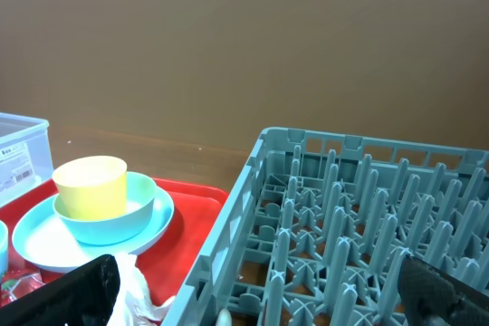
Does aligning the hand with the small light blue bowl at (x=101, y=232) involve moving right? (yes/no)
No
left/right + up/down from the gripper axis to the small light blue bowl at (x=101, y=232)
Left: 0.18 meters, down: 0.14 meters
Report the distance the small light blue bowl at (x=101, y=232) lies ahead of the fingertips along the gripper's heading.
0.19 meters
